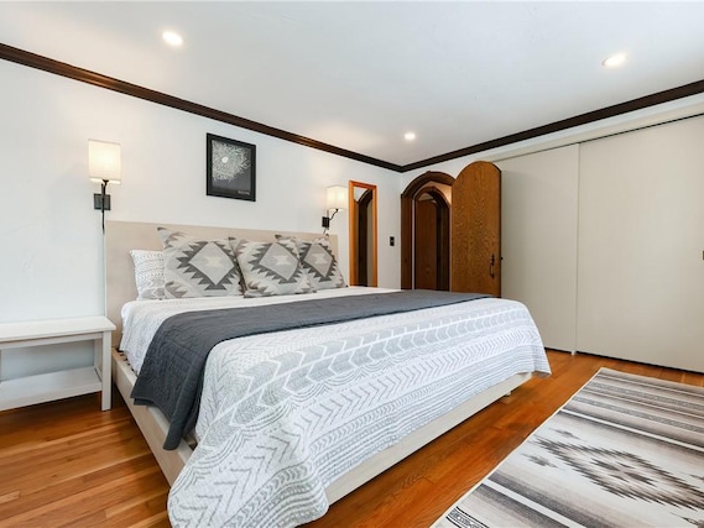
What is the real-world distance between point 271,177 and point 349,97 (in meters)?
1.19

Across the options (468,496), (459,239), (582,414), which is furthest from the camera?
(459,239)

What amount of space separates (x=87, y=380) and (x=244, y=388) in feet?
5.97

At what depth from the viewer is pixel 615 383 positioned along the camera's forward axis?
247 centimetres

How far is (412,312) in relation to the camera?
1.82 m

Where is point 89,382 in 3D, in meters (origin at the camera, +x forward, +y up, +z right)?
(2.10, -0.73, -1.61)

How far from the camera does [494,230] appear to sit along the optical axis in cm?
359

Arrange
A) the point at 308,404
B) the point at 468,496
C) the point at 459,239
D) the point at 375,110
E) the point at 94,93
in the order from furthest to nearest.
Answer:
1. the point at 459,239
2. the point at 375,110
3. the point at 94,93
4. the point at 468,496
5. the point at 308,404

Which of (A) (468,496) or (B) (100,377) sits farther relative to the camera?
(B) (100,377)

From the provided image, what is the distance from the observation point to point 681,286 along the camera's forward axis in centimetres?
272

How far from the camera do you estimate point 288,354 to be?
1075mm

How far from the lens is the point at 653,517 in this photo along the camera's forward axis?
46.0 inches

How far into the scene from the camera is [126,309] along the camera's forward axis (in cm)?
224

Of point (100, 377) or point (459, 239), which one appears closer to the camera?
point (100, 377)

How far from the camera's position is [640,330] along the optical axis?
9.65ft

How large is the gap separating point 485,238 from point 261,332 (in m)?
3.09

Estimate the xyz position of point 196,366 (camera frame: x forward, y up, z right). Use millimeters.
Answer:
(1151, -349, -527)

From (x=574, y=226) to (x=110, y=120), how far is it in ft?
13.8

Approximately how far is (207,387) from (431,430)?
3.45 feet

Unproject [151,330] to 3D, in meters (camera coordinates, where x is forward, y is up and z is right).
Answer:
(1.70, -0.33, -1.00)

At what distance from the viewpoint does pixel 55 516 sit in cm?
122

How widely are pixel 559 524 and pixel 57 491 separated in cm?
191
